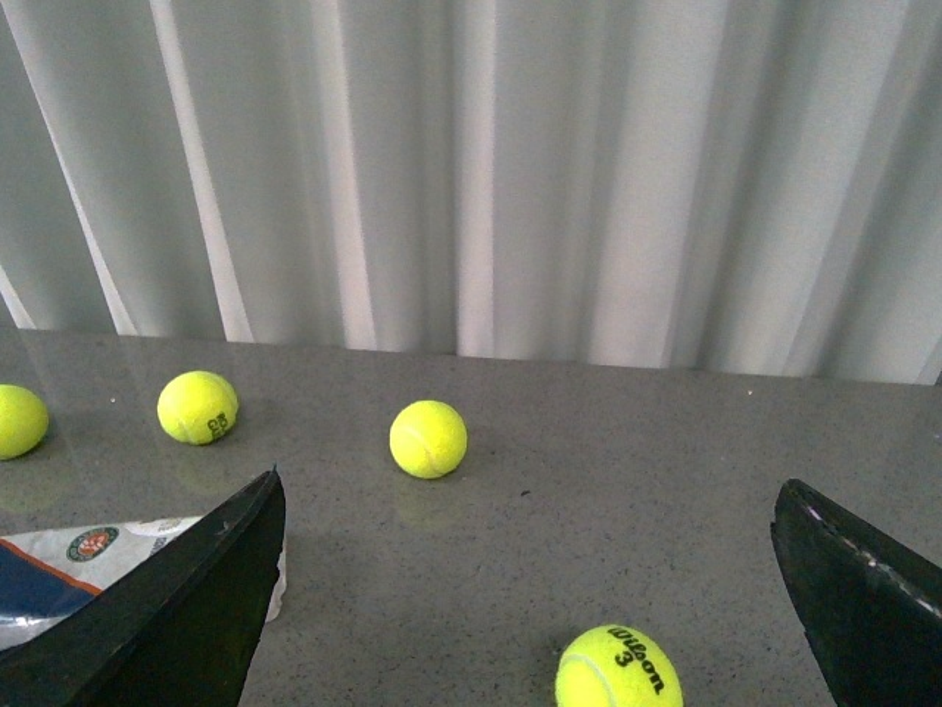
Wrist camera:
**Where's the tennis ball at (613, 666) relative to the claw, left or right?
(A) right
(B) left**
(A) right

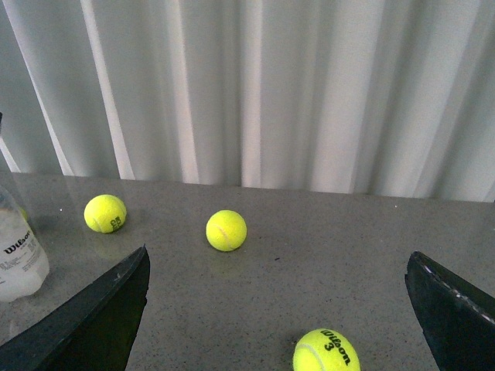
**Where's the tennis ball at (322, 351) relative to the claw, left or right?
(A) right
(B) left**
(A) right

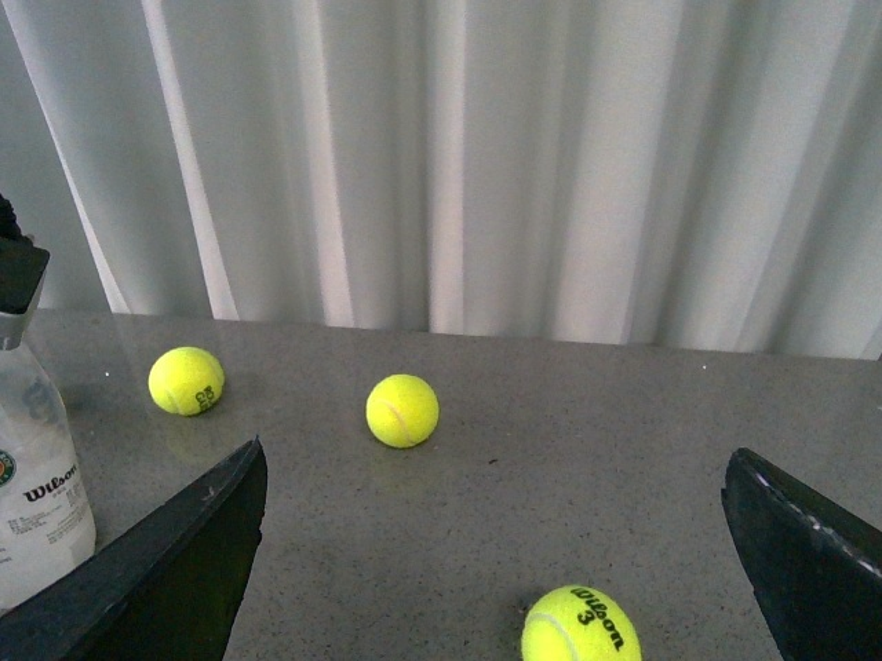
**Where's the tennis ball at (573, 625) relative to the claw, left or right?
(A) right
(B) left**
(A) right

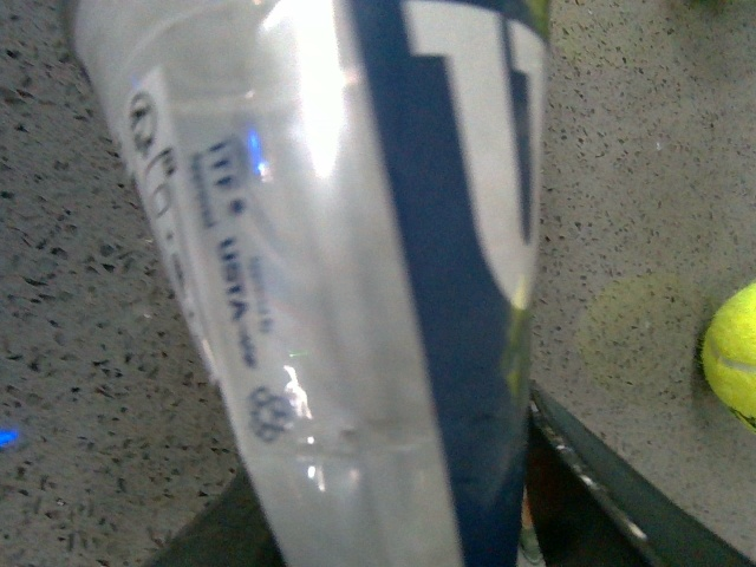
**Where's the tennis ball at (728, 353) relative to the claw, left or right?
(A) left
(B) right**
(B) right

